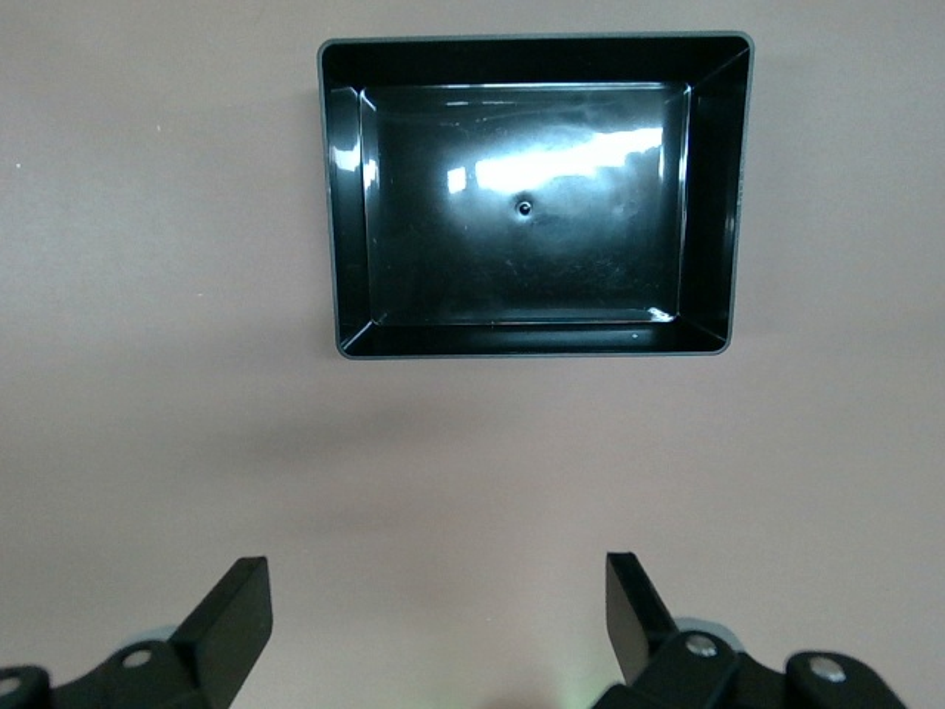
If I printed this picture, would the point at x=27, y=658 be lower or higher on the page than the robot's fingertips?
lower
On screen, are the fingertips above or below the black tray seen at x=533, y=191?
below
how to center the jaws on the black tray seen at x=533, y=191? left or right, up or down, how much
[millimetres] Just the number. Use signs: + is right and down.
(68, -170)
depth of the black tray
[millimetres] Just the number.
532
